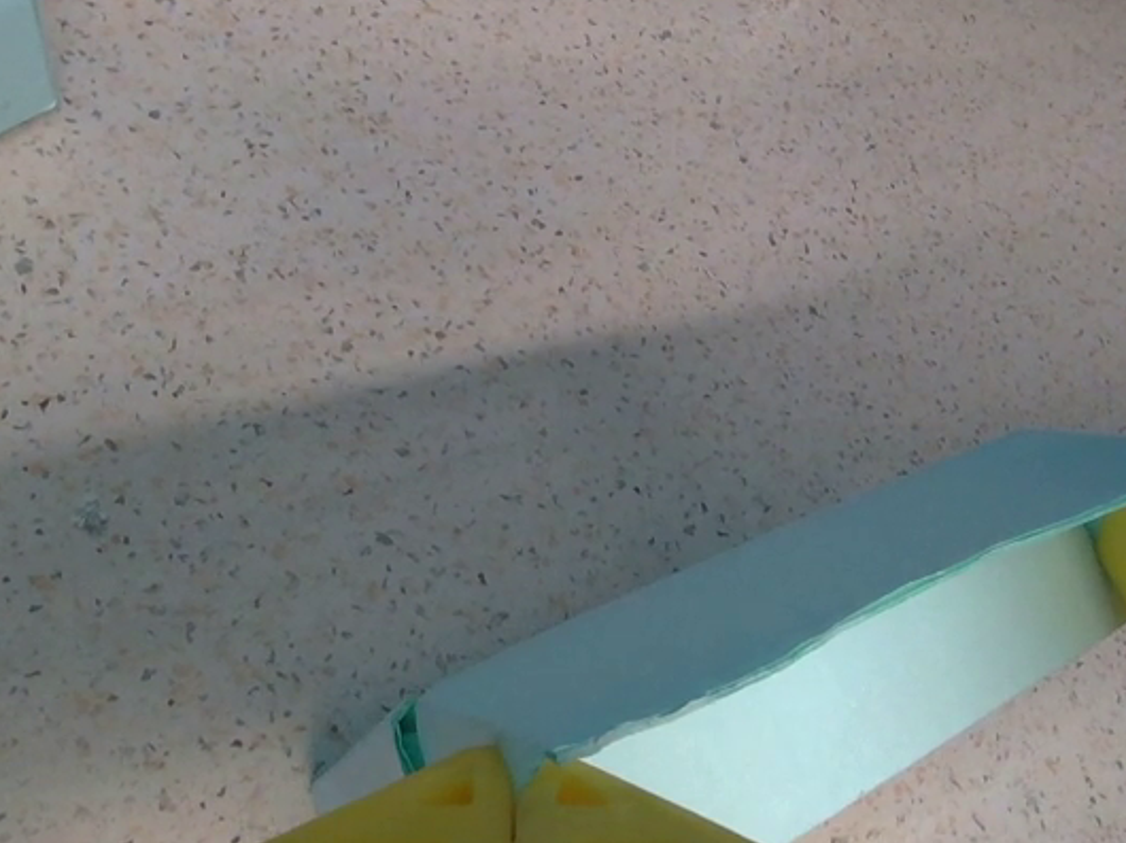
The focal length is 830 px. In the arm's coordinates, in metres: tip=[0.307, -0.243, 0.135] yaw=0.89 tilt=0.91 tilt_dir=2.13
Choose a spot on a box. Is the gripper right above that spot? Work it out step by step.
Box: at (780, 623)
Going straight down, the gripper lands at: (327, 806)
Offset right in the picture ~ 0.041 m
Offset up in the picture ~ 0.023 m
Picture right, in the arm's axes = (cos(yaw), sin(yaw)) = (cos(0.89), sin(0.89)) = (0.629, 0.777)
Picture up, in the arm's axes = (-sin(yaw), cos(yaw)) = (-0.777, 0.629)
Move = offset right * picture right + offset up * picture up = 0.041 * (0.629, 0.777) + 0.023 * (-0.777, 0.629) = (0.008, 0.046) m
Target = tip + move = (0.307, -0.243) + (0.008, 0.046) = (0.315, -0.197) m
Distance to move = sqrt(0.008**2 + 0.046**2) = 0.047 m
Lined up (within 0.02 m)? 0.047 >= 0.02, so no
